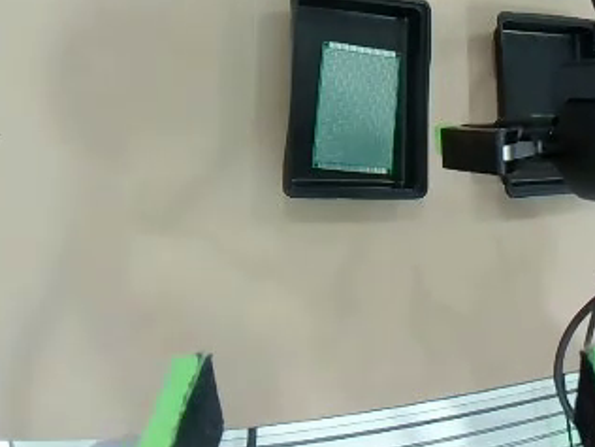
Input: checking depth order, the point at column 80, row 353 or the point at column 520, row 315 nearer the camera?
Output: point at column 80, row 353
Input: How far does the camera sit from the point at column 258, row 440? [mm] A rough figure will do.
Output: 787
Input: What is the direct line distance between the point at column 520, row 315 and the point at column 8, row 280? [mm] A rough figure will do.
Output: 514
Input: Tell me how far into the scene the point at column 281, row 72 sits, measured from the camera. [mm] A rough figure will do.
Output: 611
